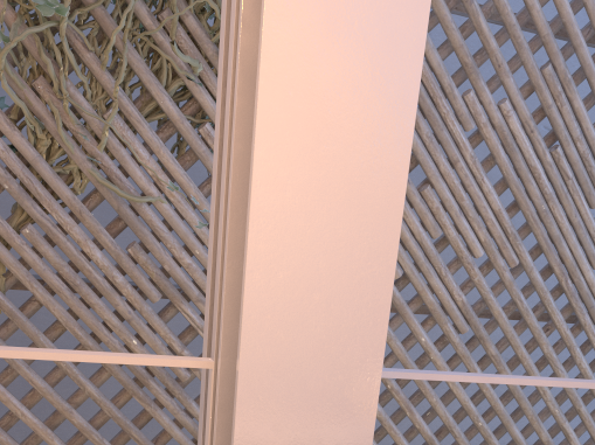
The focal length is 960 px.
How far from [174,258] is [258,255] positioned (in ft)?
5.57

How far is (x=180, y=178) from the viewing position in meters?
2.54

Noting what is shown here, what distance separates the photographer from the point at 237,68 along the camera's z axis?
3.31ft

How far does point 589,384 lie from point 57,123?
1.56 meters

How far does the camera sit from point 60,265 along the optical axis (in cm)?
245

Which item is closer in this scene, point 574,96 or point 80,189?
point 80,189

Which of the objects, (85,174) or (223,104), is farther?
(85,174)

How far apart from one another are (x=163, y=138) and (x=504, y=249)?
101cm

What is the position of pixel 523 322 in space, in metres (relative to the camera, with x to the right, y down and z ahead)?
(0.70, 0.29, 3.07)

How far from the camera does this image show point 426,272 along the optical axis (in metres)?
2.84

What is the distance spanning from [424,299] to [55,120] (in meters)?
1.06

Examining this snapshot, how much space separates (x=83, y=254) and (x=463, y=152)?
3.45 feet

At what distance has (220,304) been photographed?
1.04 m

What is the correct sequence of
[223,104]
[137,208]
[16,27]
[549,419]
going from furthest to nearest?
[549,419] > [137,208] > [16,27] > [223,104]

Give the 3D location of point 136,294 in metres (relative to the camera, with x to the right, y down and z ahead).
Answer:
(-0.40, 0.18, 2.52)

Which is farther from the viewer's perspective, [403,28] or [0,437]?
[0,437]

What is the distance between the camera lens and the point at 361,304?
3.22 feet

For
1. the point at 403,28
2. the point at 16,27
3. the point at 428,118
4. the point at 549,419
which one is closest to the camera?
the point at 403,28

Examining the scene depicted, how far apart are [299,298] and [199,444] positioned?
0.25 meters

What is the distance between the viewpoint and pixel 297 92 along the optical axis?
37.1 inches

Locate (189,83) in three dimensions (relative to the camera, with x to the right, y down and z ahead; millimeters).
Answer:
(-241, -291, 2534)

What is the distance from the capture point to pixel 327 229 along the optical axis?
3.16 ft

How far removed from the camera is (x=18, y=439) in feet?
12.7
